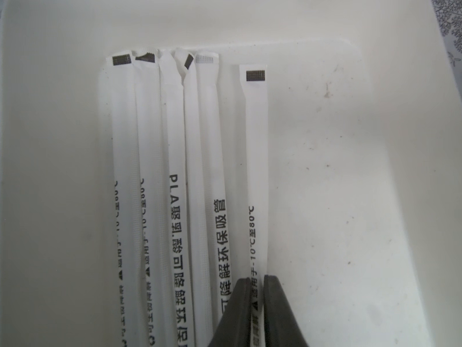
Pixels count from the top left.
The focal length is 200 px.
right of the claw: the white storage box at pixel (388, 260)? True or false?

True

